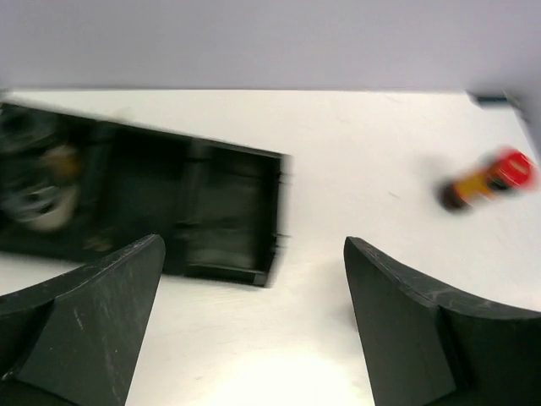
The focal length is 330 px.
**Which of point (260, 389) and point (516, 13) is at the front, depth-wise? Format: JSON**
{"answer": "point (260, 389)"}

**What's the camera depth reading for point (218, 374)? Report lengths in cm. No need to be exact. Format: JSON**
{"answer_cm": 43}

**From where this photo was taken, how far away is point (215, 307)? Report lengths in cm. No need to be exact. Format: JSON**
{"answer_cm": 45}

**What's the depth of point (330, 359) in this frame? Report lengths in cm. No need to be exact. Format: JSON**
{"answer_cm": 47}

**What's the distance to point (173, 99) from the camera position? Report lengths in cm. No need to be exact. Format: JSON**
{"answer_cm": 54}

